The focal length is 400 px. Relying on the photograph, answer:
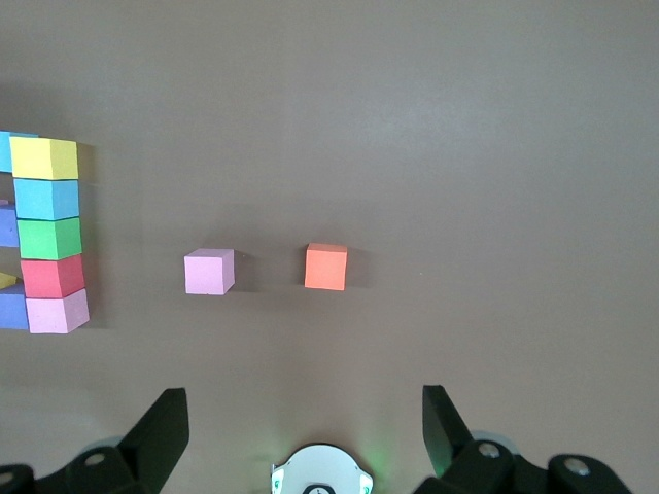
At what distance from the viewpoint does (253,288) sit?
0.682 m

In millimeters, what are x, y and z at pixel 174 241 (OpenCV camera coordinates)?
(-265, -12, 670)

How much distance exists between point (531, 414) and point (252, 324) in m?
0.525

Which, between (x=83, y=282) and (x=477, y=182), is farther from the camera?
(x=83, y=282)

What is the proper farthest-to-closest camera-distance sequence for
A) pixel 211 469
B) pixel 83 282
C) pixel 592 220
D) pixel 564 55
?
1. pixel 211 469
2. pixel 83 282
3. pixel 592 220
4. pixel 564 55

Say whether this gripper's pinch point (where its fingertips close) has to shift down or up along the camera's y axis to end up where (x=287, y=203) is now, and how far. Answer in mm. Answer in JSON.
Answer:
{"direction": "up", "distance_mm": 134}

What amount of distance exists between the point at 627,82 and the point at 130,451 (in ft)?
2.493

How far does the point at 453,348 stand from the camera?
0.690 metres

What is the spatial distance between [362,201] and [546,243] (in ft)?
1.010

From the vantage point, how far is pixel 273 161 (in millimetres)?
638

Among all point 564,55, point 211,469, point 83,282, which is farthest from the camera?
point 211,469

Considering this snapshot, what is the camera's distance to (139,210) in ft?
2.172

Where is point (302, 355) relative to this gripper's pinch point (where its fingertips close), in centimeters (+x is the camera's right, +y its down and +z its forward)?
(-4.2, 12.9, 54.0)

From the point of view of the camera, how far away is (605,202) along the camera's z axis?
0.630 meters

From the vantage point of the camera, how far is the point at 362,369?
0.705 m

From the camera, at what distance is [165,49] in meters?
0.610

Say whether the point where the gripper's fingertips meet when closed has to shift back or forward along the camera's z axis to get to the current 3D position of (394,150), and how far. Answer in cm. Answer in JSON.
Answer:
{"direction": "forward", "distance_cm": 46.4}

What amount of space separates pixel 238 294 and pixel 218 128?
277mm

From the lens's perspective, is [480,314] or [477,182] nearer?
[477,182]

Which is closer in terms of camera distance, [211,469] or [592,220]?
[592,220]

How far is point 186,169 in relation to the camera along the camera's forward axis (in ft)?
2.120

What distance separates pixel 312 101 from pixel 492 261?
390mm

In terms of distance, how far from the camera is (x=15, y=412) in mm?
748

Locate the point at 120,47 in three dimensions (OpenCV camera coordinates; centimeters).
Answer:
(-32.7, -31.2, 61.2)

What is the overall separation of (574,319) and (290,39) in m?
0.649

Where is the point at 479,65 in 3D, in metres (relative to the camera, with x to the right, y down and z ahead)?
(0.223, -0.277, 0.597)

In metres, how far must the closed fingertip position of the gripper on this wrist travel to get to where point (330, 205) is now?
0.502
